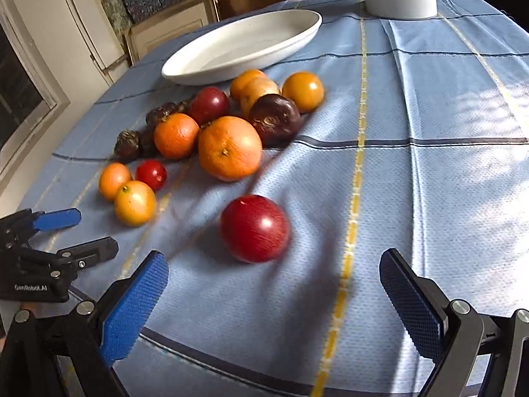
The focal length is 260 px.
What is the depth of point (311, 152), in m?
0.20
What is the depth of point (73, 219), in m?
0.23
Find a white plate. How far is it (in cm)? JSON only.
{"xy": [255, 42], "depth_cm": 40.1}
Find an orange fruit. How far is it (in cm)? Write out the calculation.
Position in the image: (229, 146)
Opposite edges: (199, 161), (258, 136)
Span in pixels = √((258 - 199)² + (161 - 136)²) = 64 px
Real span ≈ 4.6 cm
Distance from the camera = focal length · real span / span in pixels = 260 · 4.6 / 64 = 18.7 cm
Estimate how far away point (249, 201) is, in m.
0.14
